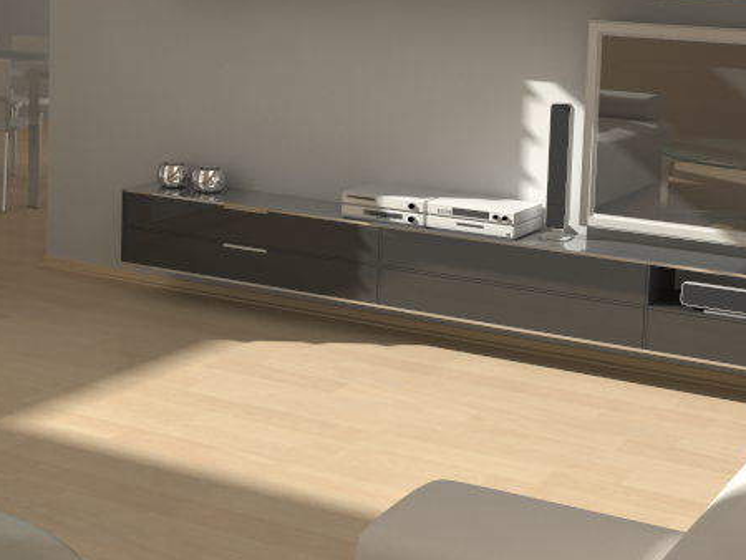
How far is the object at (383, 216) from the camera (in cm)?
551.9
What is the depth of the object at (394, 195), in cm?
551.5
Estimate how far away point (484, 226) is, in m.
5.330
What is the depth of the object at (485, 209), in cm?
534.4
